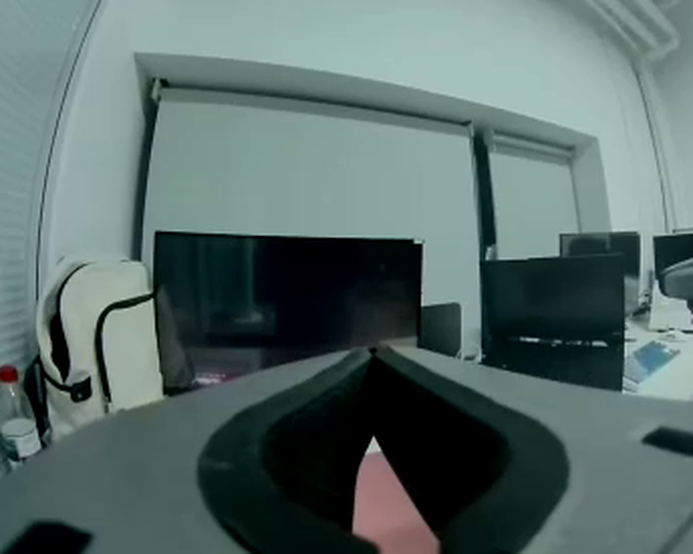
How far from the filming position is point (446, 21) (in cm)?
97.5

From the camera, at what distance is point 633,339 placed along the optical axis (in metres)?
1.004

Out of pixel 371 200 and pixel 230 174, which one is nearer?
pixel 230 174

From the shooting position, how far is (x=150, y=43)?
0.683 m

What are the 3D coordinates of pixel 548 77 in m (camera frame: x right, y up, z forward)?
(1.079, 0.999, 1.173)

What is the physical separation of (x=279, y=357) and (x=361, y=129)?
845mm

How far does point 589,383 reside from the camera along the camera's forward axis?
59.6 centimetres

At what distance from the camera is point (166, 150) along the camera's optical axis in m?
0.876

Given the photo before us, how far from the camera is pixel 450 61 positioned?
987 millimetres

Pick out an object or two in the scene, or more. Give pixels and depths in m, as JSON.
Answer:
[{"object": "dark monitor", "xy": [291, 303], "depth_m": 0.690}]

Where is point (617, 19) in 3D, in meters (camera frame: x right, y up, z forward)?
(2.007, 1.749, 1.203)

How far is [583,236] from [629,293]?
1.674 ft

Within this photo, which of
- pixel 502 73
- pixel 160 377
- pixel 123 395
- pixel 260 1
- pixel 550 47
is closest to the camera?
pixel 123 395

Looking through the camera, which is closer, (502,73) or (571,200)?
(502,73)

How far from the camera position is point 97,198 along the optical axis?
2.203ft

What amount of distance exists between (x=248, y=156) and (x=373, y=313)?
0.666m

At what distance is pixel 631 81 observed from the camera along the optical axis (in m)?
1.524

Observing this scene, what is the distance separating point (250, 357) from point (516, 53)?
169.3cm
